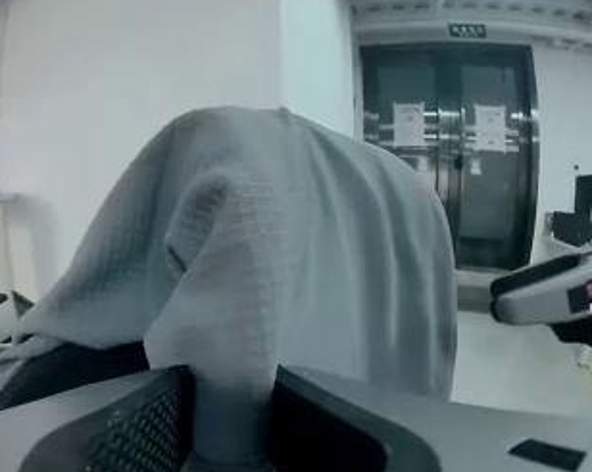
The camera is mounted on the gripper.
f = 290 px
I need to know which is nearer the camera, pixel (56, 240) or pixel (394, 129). Pixel (56, 240).
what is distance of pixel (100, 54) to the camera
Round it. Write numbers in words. Eighty-five centimetres.
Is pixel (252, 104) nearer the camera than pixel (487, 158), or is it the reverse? Pixel (252, 104).
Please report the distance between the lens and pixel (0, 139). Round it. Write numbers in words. One hundred twenty centimetres.
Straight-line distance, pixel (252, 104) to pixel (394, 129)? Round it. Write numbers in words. Two hundred seventy-five centimetres.
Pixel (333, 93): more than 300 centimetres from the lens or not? No.
